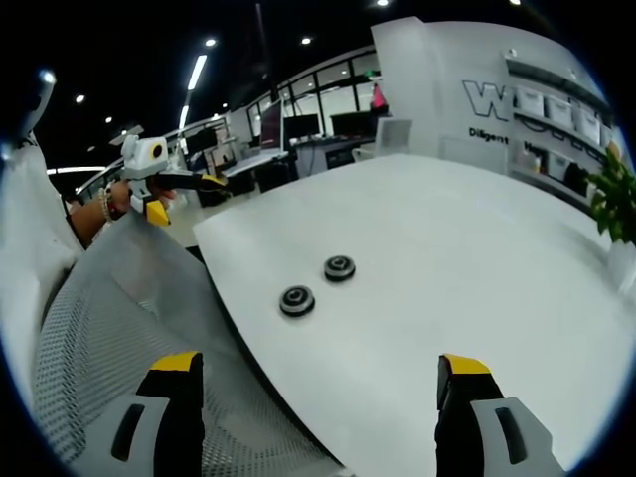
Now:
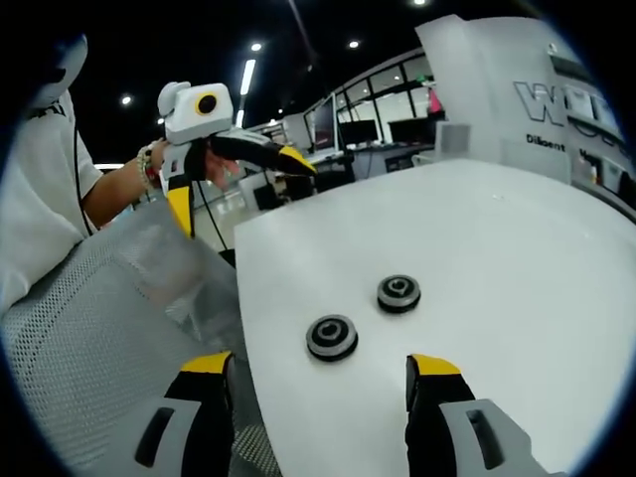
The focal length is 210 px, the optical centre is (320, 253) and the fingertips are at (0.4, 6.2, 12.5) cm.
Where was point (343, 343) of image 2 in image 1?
[305, 303]
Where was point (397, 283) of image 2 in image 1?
[338, 261]
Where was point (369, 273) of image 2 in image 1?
[314, 255]
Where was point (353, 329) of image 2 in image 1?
[311, 294]
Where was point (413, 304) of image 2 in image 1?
[350, 274]
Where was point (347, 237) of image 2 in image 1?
[295, 229]
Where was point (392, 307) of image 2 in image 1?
[335, 277]
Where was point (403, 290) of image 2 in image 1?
[343, 265]
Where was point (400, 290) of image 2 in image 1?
[341, 265]
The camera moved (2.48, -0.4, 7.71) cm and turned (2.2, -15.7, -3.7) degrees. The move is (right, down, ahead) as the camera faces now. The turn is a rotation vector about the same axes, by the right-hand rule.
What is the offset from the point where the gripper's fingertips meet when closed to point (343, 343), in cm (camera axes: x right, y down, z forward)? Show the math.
In image 1: (305, 303)
Lens distortion: too large to triangulate
Depth by eye: about 15.2 cm
Right of the camera: about 1.8 cm
Down from the camera: about 7.0 cm
From the fingertips = (right, down, depth) - fingertips = (1.8, 7.0, 15.2) - (0.4, 6.2, 12.5) = (1.4, 0.8, 2.7) cm
Between the fingers? no
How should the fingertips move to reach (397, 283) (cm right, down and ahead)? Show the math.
In image 1: (338, 261)
Lens distortion: too large to triangulate
Depth by eye: about 19.4 cm
Right of the camera: about 7.5 cm
Down from the camera: about 3.0 cm
From the fingertips = (right, down, depth) - fingertips = (7.5, 3.0, 19.4) - (0.4, 6.2, 12.5) = (7.1, -3.2, 6.9) cm
Between the fingers? no
